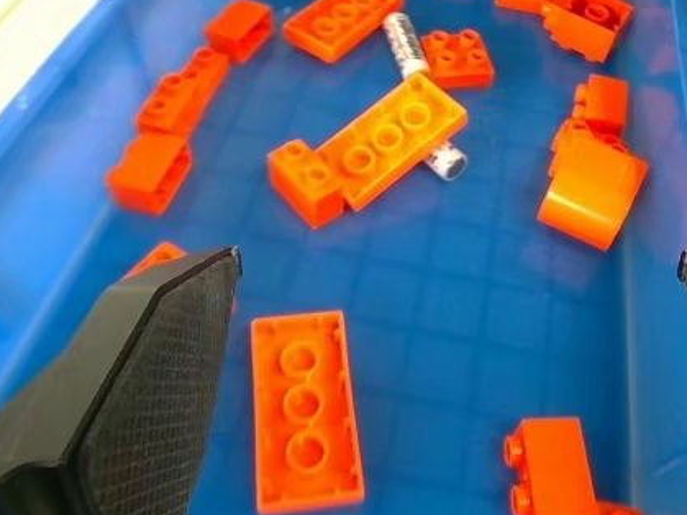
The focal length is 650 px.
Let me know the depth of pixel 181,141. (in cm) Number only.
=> 26.1
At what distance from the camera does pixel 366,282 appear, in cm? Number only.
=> 24.1
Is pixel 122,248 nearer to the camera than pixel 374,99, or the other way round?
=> pixel 122,248
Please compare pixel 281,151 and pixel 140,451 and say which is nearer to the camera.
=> pixel 140,451
